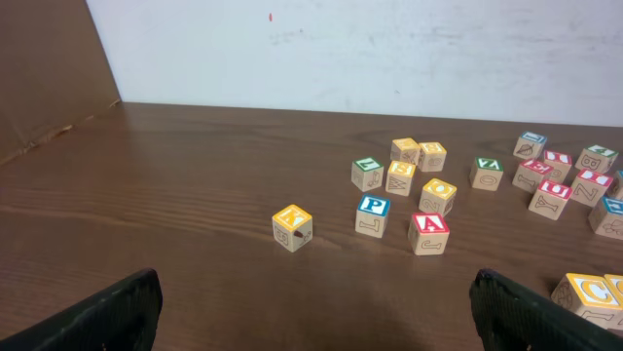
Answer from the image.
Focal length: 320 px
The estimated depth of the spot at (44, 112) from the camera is 52.5 cm.
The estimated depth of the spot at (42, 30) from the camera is 51.2 cm.
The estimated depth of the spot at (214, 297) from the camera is 27.7 cm.
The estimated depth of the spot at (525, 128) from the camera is 55.2 cm.
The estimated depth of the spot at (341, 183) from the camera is 41.7 cm.
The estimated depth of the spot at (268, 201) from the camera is 38.9 cm.
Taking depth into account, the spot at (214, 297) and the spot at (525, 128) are 56.9 cm apart.
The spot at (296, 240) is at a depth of 31.5 cm.
